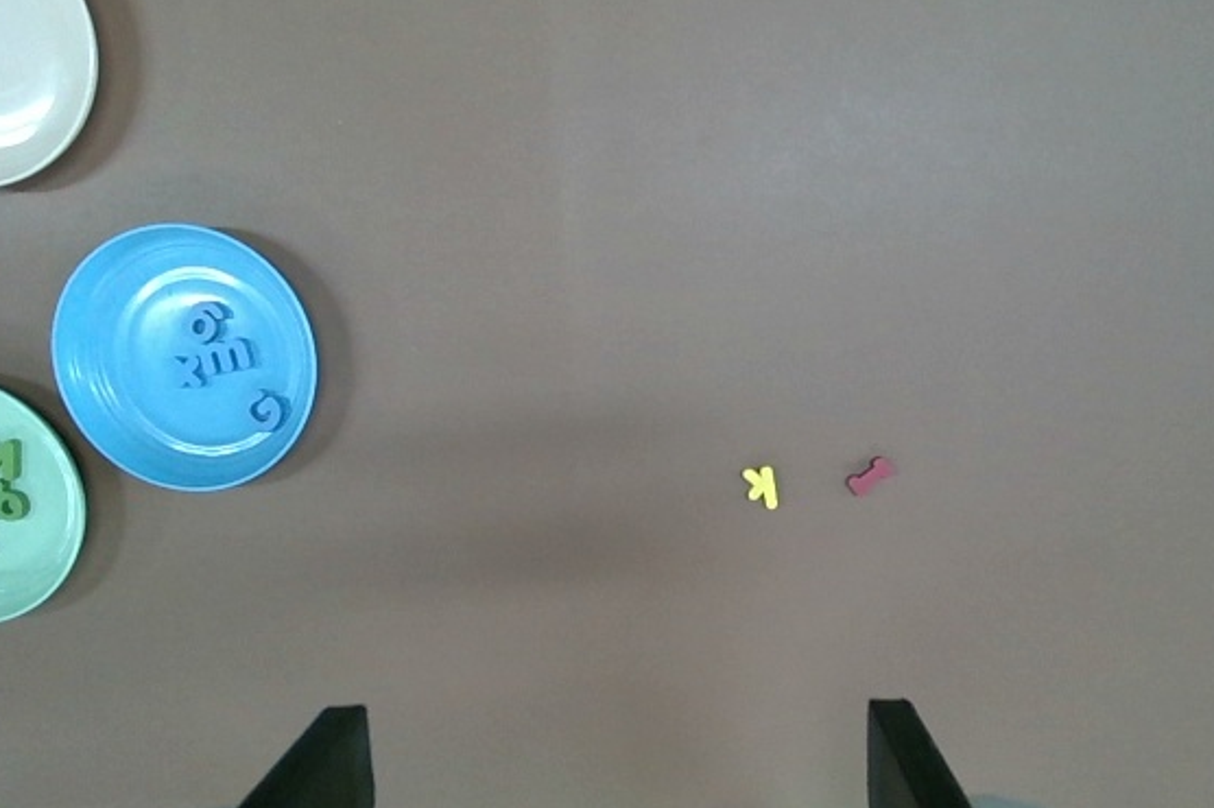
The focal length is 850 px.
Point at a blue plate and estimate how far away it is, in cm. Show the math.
Location: (182, 346)
Endpoints: (184, 226), (184, 490)
Span in pixels = 490 − 226 = 264 px
Actual span ≈ 19.7 cm
Distance = focal length × actual span ÷ span in pixels = 850 × 19.7 ÷ 264 = 63.4 cm
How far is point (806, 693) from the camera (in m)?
0.677
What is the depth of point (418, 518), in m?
0.661
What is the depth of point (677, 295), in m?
0.625
